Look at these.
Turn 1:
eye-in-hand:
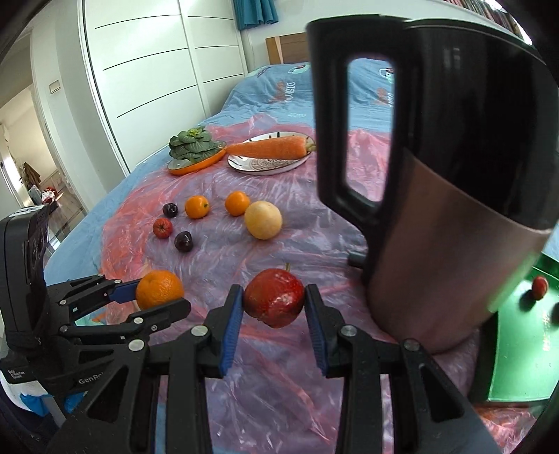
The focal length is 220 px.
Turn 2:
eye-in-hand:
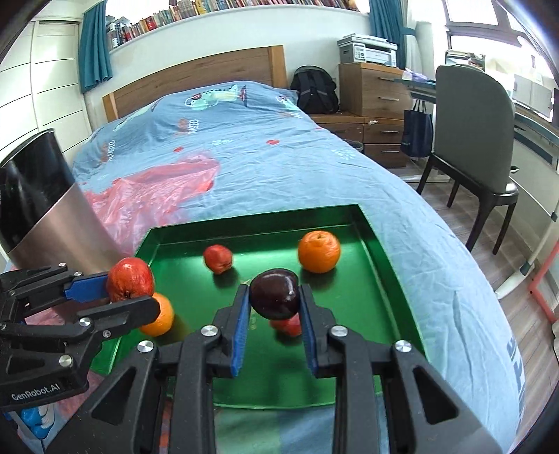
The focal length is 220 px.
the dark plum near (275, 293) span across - 26 mm.
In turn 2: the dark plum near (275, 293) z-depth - 105 mm.
